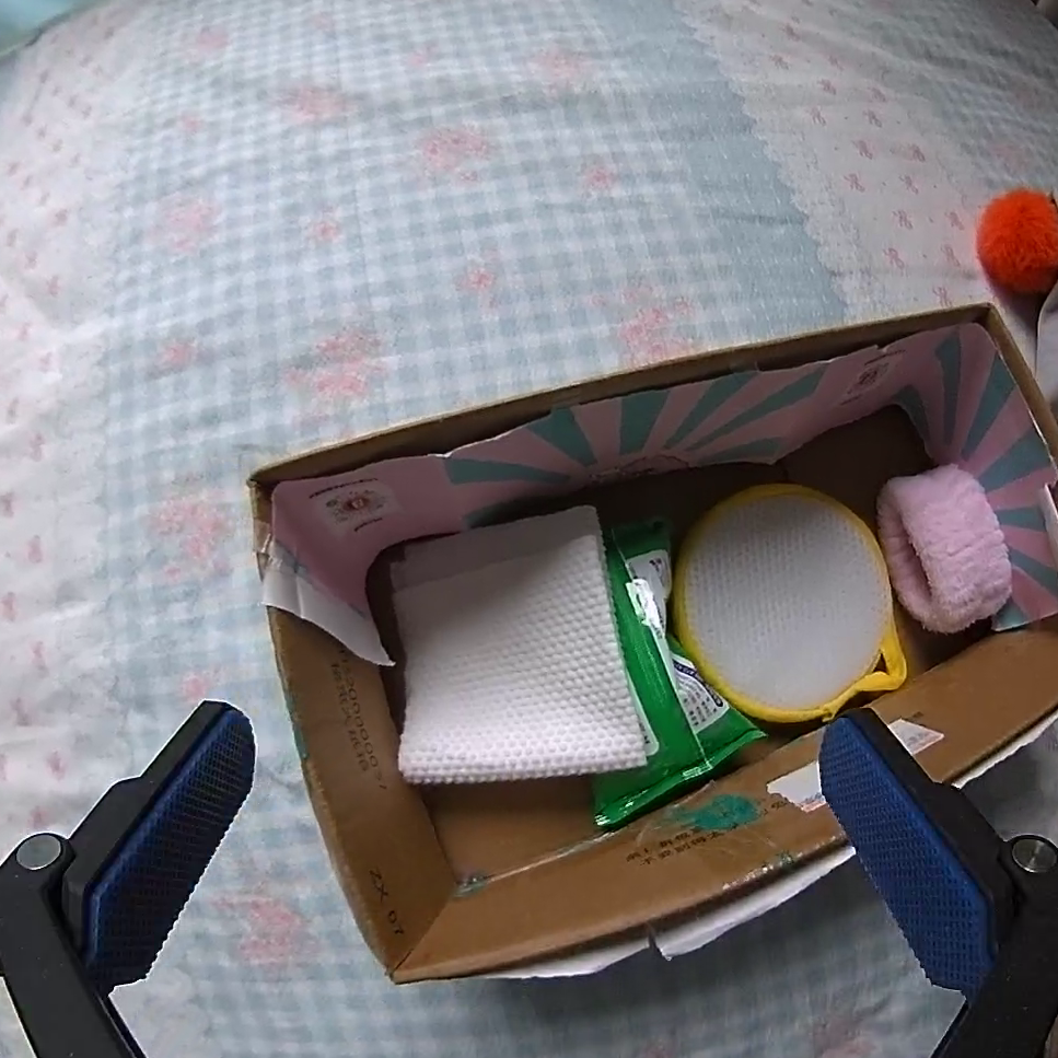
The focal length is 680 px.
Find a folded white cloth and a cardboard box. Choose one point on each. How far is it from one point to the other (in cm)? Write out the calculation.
Folded white cloth: at (512, 665), depth ≈ 27.0 cm
Cardboard box: at (539, 876), depth ≈ 23.7 cm
Difference across the image ≈ 8.1 cm
Depth difference = 27.0 - 23.7 = 3.3 cm
Total distance = √(difference across the image² + depth difference²) = √(8.1² + 3.3²) = 8.7 cm
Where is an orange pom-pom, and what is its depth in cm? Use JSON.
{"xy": [1019, 240], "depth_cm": 32.0}
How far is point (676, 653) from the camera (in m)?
0.273
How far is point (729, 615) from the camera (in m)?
0.287
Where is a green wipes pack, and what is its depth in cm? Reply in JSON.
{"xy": [664, 692], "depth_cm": 25.6}
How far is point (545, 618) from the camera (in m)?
0.266
